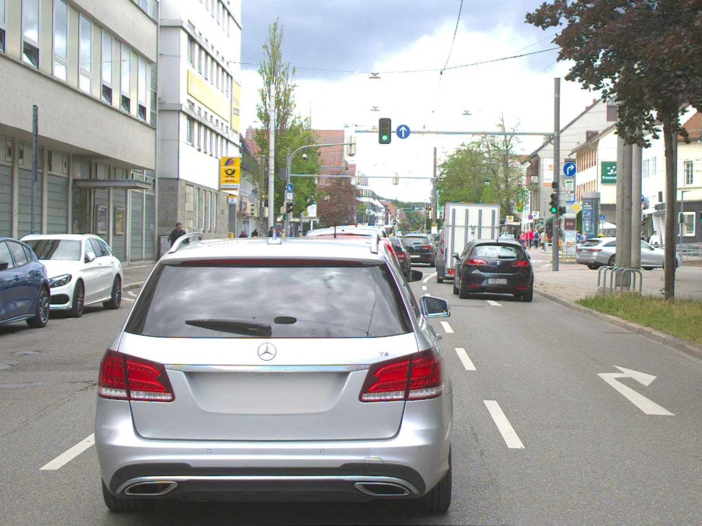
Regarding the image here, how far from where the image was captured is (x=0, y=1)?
34.0 m

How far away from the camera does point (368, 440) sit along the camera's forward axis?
6.96 m

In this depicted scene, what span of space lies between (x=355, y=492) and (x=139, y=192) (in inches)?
1985

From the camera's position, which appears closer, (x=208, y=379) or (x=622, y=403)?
(x=208, y=379)

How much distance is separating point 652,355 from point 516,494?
11483 millimetres

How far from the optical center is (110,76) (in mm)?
46510

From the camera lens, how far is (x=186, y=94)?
209ft

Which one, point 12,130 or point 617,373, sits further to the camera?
point 12,130

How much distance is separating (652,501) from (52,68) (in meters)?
32.5

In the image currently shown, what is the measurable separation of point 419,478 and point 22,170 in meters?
33.7

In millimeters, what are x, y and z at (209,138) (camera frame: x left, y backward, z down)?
(6459, -68719, -5646)

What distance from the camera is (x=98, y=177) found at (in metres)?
49.7

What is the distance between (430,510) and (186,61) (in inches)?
2271

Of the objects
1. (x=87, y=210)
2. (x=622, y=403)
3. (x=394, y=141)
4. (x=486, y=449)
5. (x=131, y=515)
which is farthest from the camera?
(x=394, y=141)

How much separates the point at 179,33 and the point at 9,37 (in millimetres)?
28445

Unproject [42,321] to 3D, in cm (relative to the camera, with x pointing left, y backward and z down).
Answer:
(482, -2359, 92)

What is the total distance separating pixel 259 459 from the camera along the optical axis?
22.5 ft

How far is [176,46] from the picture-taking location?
63763 mm

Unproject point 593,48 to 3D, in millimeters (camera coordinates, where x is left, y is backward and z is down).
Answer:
(-4917, -30374, -4325)

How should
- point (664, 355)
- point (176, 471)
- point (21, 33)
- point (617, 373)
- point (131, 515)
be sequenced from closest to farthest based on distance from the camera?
point (176, 471) → point (131, 515) → point (617, 373) → point (664, 355) → point (21, 33)

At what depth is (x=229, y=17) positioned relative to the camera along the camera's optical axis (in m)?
77.3

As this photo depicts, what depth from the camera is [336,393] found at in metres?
6.99

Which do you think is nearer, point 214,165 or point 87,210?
point 87,210
